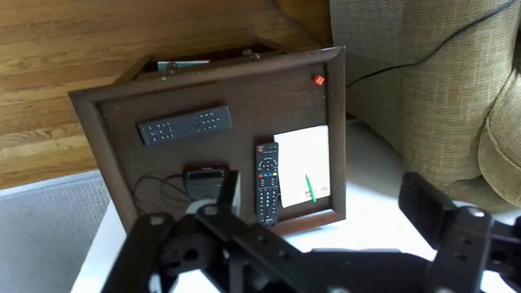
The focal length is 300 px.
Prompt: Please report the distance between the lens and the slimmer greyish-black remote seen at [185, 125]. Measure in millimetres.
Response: 589 millimetres

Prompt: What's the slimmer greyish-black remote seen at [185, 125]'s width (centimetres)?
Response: 4.5 centimetres

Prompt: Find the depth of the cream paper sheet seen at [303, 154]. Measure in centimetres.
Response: 67.5 centimetres

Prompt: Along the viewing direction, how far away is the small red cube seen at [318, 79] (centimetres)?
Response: 62.0 centimetres

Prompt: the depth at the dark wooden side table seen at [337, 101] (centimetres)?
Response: 64.0 centimetres

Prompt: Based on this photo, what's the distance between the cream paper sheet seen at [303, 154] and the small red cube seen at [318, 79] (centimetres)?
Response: 16.9 centimetres

